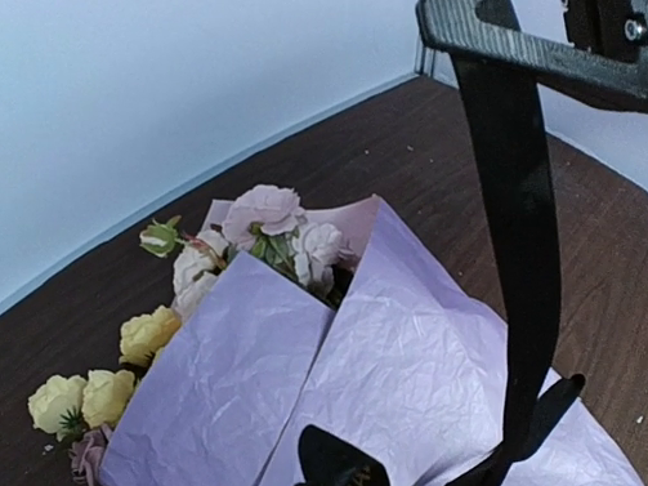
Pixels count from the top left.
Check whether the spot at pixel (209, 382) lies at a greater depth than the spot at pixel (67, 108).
no
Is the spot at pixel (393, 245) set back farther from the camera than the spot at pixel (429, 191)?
no
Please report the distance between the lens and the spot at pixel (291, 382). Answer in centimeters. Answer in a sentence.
As far as I can tell, the spot at pixel (291, 382) is 24.6cm from the camera.
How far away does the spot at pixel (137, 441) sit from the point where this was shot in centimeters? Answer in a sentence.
Looking through the camera, the spot at pixel (137, 441) is about 22.7cm away.
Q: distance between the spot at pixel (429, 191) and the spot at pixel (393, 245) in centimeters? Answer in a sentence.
The actual distance between the spot at pixel (429, 191) and the spot at pixel (393, 245) is close to 20.0cm.
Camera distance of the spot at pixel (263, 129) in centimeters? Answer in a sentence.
The camera is separated from the spot at pixel (263, 129) by 57.2cm.
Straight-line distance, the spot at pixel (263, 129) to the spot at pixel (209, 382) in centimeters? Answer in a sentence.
The spot at pixel (263, 129) and the spot at pixel (209, 382) are 40.7cm apart.
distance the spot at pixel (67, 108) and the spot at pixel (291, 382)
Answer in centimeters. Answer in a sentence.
The direct distance between the spot at pixel (67, 108) and the spot at pixel (291, 382) works out to 33.9cm.
